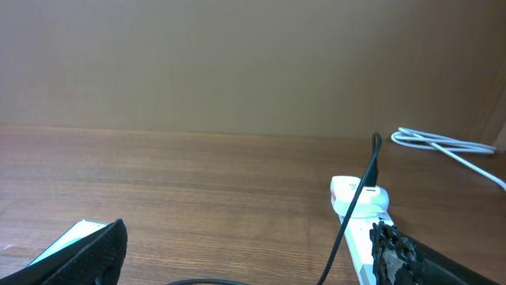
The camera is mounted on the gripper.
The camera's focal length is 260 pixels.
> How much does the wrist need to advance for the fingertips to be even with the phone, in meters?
0.19 meters
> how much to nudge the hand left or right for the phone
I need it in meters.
Left: 0.22 meters
